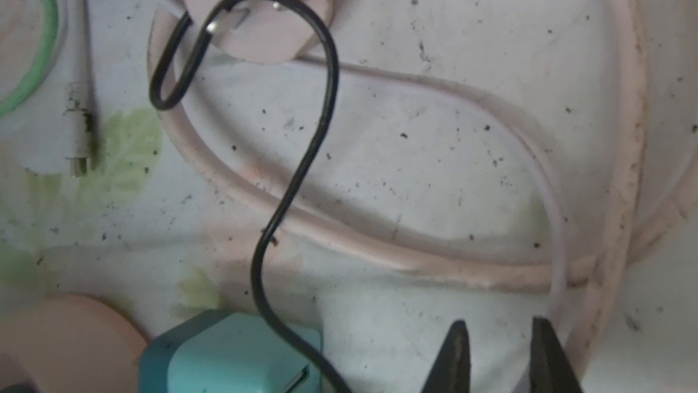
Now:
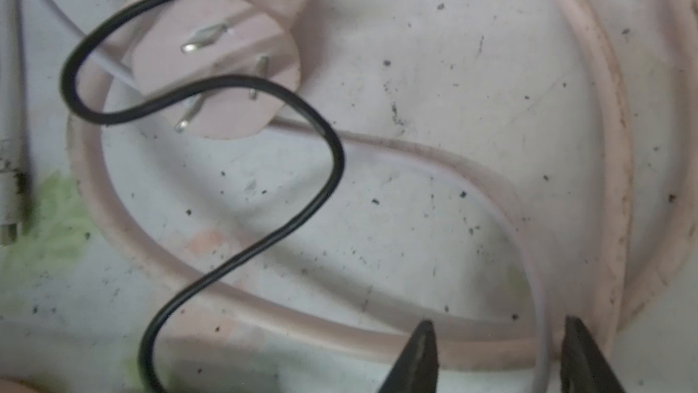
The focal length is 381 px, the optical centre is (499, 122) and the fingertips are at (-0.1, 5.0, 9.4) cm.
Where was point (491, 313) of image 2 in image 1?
[513, 241]
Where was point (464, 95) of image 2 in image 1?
[488, 31]
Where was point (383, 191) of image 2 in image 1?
[411, 125]
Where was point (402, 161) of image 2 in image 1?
[428, 96]
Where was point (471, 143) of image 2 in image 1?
[495, 78]
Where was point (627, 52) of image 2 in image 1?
out of view
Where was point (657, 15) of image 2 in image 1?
out of view
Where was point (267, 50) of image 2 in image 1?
out of view
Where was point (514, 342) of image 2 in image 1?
[534, 268]
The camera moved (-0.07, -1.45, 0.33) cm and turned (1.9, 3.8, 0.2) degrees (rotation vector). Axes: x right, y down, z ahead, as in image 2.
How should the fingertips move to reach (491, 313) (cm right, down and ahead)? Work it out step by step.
Same point in image 1: (513, 241)
Lens distortion: small
Without the rotation = (513, 241) rotated by (-1.9, -3.8, -0.2) degrees = (488, 255)
Shift in y = 255 - 313 = -58 px
Pixels from centre = 255 - 122 = 133 px
Depth = (focal length · move down - pixels from centre · move ahead) / shift = (381 · (-1.45) - 133 · 0.33) / (-58) = (-552.45 - 43.89) / (-58) = -596.34 / (-58) = 10.3 cm
Right of the camera ≈ -0.2 cm
Down from the camera ≈ 4.8 cm
Offset = (right, down, depth) - fingertips = (-0.2, 4.8, 10.3) - (-0.1, 5.0, 9.4) = (-0.1, -0.2, 0.9) cm
Would the fingertips close on that exact spot? maybe
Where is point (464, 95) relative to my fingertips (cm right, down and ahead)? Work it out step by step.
Same point in image 1: (488, 31)
Lens distortion: small, but non-square pixels can throw off triangulation
Estimated depth ≈ 11.3 cm
Right of the camera = (x - centre x) · depth / focal length = (464 - 499) · 11.3 / 381 = -1.0 cm
Down from the camera = (y - centre y) · depth / focal length = (95 - 122) · 11.3 / 381 = -0.8 cm
Offset = (right, down, depth) - fingertips = (-1.0, -0.8, 11.3) - (-0.1, 5.0, 9.4) = (-0.9, -5.8, 1.9) cm
Would the fingertips close on that exact spot? no
